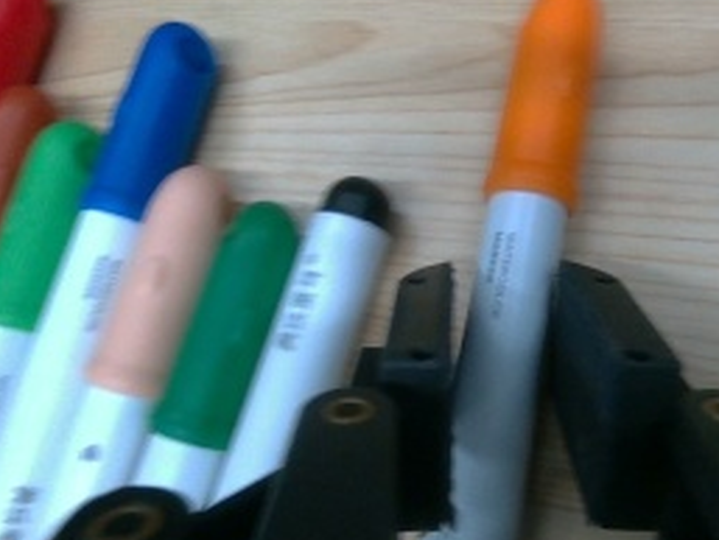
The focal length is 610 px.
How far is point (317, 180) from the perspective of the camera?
13.5 cm

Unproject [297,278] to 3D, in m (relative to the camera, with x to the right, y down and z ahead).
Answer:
(-0.011, 0.002, 0.114)

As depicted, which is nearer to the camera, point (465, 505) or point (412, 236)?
point (465, 505)

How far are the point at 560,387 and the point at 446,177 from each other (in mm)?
55

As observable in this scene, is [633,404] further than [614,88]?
No

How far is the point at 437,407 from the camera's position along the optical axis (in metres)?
0.07

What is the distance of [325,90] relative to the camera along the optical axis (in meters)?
0.14

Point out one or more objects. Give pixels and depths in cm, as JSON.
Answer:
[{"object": "orange marker", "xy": [521, 256], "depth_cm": 8.9}]

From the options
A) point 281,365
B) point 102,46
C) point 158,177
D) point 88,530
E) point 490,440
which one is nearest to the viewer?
point 88,530

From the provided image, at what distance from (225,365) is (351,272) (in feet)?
0.09

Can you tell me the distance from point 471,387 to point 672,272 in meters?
0.05

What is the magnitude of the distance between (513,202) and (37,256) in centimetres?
10.0

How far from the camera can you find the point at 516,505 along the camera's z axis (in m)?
0.09

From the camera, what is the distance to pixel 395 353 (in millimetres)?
75

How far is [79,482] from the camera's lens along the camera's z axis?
0.12 m

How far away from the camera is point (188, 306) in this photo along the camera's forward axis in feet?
0.40

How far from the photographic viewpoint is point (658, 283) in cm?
10.5

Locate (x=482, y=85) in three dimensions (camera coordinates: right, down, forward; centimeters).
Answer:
(2.6, -3.9, 12.8)
